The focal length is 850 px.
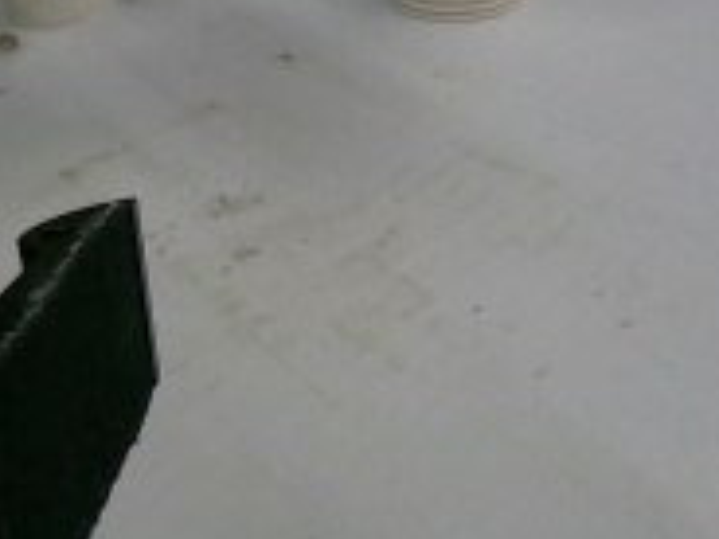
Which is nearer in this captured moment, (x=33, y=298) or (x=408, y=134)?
(x=33, y=298)

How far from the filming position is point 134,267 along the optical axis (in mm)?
113

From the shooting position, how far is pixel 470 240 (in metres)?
0.288

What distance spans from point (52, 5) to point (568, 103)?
273 mm

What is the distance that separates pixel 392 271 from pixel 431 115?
98mm

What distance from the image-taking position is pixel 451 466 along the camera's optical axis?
8.61 inches

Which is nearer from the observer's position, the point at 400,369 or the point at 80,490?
the point at 80,490

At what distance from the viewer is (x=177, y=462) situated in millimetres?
228

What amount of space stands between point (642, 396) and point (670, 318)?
3.4 centimetres

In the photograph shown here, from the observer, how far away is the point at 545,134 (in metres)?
0.334

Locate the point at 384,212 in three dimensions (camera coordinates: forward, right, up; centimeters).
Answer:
(30.4, 0.9, 2.0)

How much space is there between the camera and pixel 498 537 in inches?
7.94

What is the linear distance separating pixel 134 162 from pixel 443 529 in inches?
8.17

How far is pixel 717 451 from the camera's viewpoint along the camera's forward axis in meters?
0.214

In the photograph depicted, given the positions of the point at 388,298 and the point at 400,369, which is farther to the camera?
the point at 388,298

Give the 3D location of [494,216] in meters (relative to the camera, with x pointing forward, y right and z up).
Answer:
(0.296, 0.047, 0.018)

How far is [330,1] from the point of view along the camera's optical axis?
0.447 metres

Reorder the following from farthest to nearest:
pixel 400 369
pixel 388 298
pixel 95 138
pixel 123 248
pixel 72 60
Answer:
pixel 72 60, pixel 95 138, pixel 388 298, pixel 400 369, pixel 123 248

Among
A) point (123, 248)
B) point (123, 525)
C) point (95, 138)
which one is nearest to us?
point (123, 248)

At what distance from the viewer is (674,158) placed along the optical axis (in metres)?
0.313

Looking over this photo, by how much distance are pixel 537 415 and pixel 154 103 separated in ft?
0.772

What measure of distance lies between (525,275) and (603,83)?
0.129 meters

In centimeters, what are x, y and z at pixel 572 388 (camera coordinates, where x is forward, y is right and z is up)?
(23.4, 5.9, -3.3)
